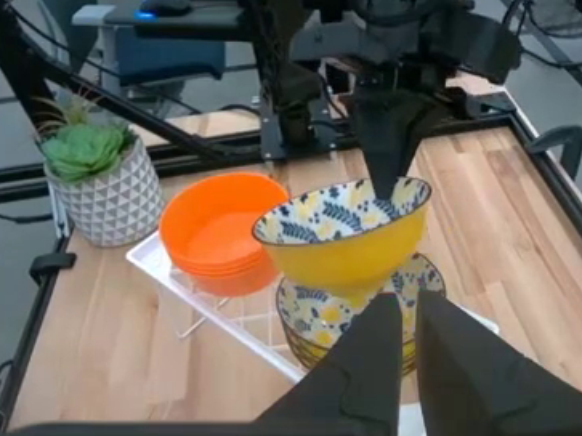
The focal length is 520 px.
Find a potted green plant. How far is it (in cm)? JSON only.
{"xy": [101, 175], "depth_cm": 67.3}
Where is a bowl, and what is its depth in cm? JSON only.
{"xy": [337, 213], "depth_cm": 40.1}
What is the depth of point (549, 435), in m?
0.054
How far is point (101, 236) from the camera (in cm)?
73.1
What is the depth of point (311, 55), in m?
0.325
